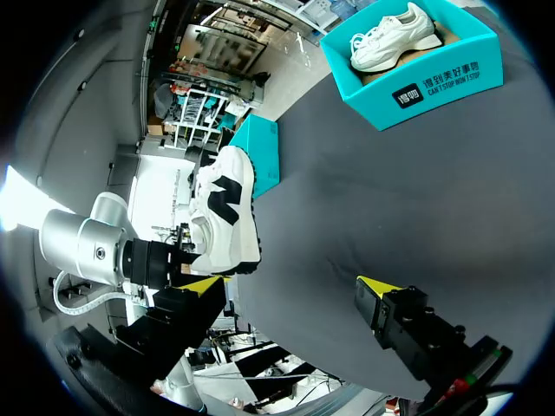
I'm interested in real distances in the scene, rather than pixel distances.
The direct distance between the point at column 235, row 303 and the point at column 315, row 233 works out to 83.6 centimetres.
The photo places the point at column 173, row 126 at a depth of 345.5 centimetres.
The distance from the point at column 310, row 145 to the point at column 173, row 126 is 458.9 centimetres.
